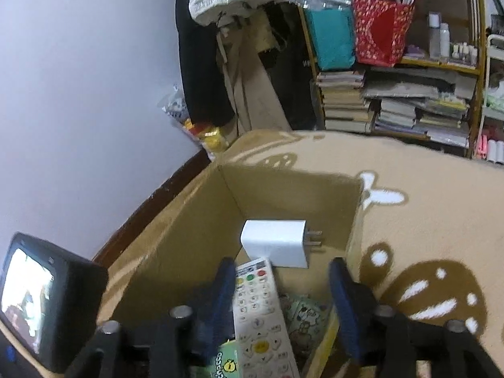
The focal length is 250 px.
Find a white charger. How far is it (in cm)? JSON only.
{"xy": [279, 241], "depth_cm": 22.8}
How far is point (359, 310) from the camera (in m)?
0.077
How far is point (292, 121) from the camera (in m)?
1.090
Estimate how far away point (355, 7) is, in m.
0.609
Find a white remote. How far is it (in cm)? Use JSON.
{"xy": [268, 370], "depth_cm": 14.3}
